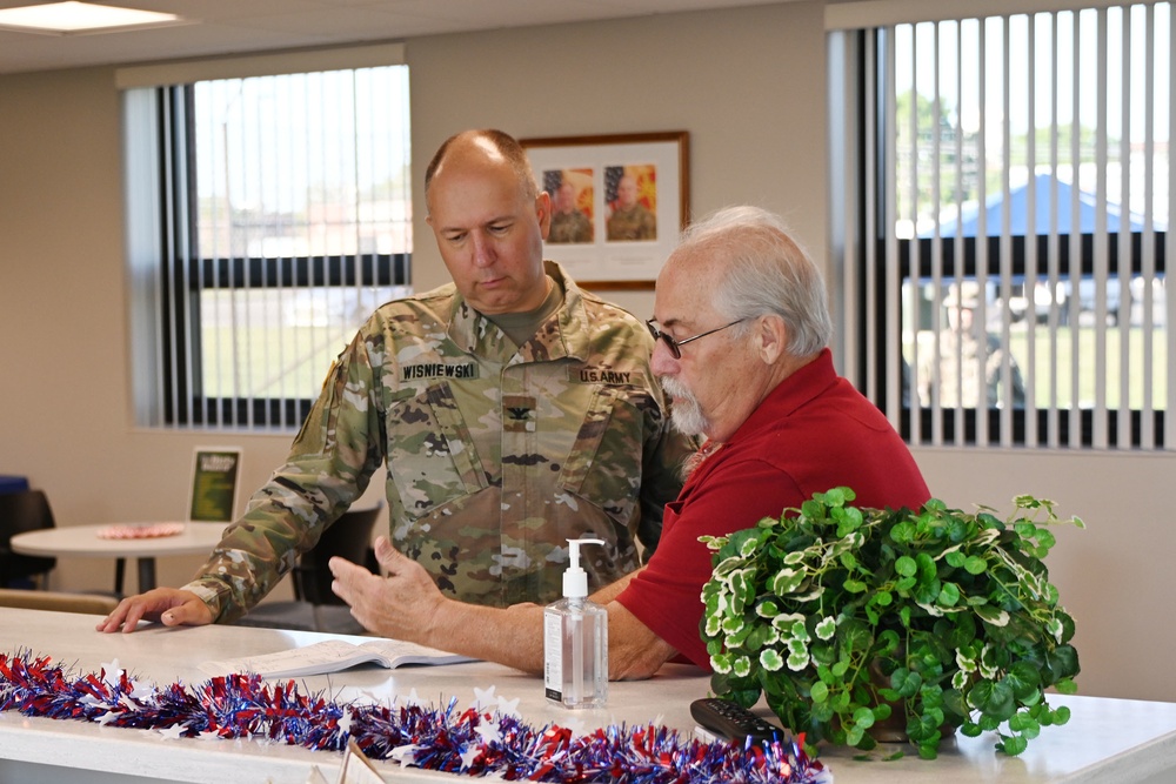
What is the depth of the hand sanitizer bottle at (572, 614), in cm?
185.5
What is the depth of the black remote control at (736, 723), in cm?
162.7
